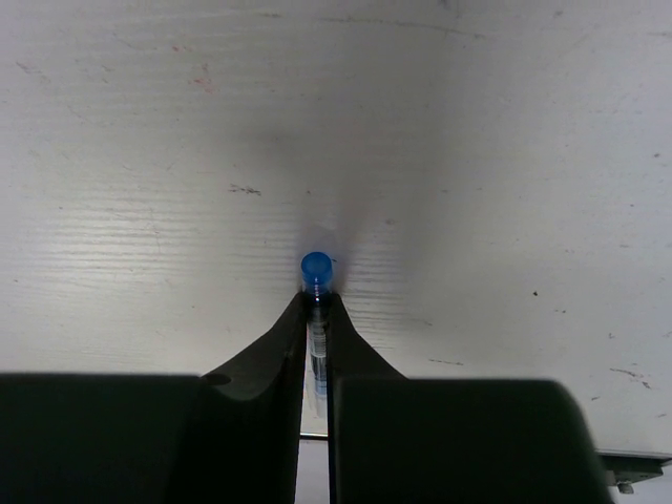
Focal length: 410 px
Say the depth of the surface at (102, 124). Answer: 0.092 m
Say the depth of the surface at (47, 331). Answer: 0.186 m
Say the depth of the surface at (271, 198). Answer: 0.109 m
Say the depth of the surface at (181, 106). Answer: 0.088 m
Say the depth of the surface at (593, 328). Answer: 0.154 m
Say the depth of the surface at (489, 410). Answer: 0.033 m
